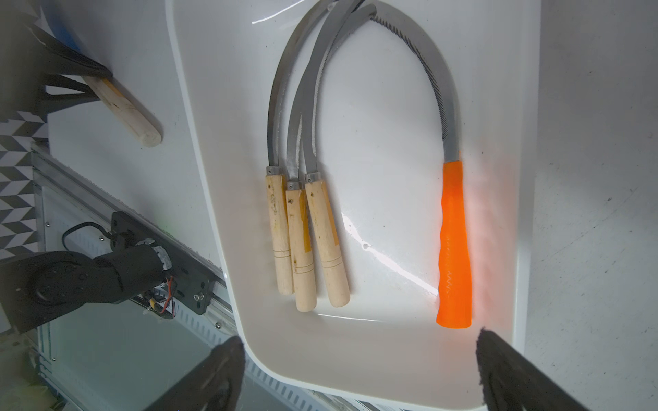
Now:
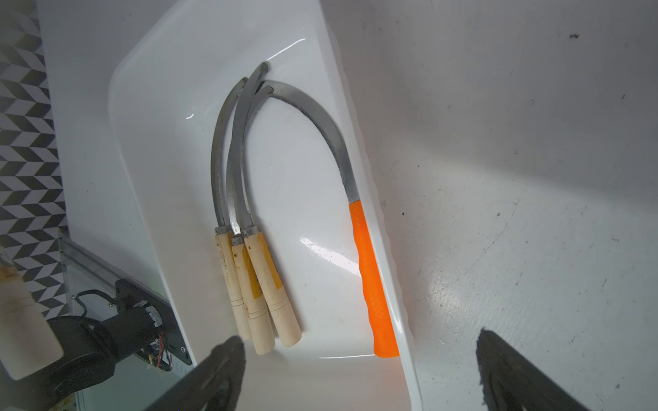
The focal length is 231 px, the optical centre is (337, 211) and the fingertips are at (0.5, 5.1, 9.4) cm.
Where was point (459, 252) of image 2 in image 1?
[553, 232]
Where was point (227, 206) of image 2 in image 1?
[285, 144]
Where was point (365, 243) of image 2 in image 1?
[455, 209]
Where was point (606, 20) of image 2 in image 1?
out of view
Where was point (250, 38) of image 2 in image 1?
out of view
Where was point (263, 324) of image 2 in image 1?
[310, 281]
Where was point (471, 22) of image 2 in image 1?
out of view
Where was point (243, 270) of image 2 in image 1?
[298, 219]
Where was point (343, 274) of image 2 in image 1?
[415, 239]
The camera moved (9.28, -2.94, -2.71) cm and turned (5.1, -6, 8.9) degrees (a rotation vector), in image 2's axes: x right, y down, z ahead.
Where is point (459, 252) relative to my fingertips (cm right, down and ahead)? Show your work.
Same point in image 1: (553, 232)
Lens distortion: small
With the camera's turn undone = (553, 232) rotated by (-5.1, 6, -8.9) degrees = (607, 216)
Parallax in x = 607 - 459 = 148 px
Pixels from centre = 607 - 337 = 270 px
Depth = (focal length × move right - pixels from centre × move ahead) / parallax = (231 × 9.28 - 270 × (-2.71)) / 148 = (2143.68 - (-731.7)) / 148 = 2875.38 / 148 = 19.4 cm
Right of the camera ≈ 10.2 cm
Down from the camera ≈ 3.2 cm
Offset = (right, down, depth) - fingertips = (10.2, 3.2, 19.4) - (0.5, 5.1, 9.4) = (9.7, -1.9, 10.0) cm
Between the fingers? no
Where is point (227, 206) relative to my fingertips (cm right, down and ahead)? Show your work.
Same point in image 1: (285, 144)
Lens distortion: small
With the camera's turn undone = (285, 144) rotated by (-5.1, 6, -8.9) degrees = (303, 173)
Parallax in x = 303 - 227 = 76 px
Pixels from centre = 303 - 337 = -34 px
Depth = (focal length × move right - pixels from centre × move ahead) / parallax = (231 × 9.28 - (-34) × (-2.71)) / 76 = (2143.68 - 92.14) / 76 = 2051.54 / 76 = 27.0 cm
Right of the camera = (x - centre x) × depth / focal length = (227 - 337) × 27.0 / 231 = -12.9 cm
Down from the camera = (y - centre y) × depth / focal length = (206 - 211) × 27.0 / 231 = -0.6 cm
Offset = (right, down, depth) - fingertips = (-12.9, -0.6, 27.0) - (0.5, 5.1, 9.4) = (-13.4, -5.7, 17.6) cm
Between the fingers? no
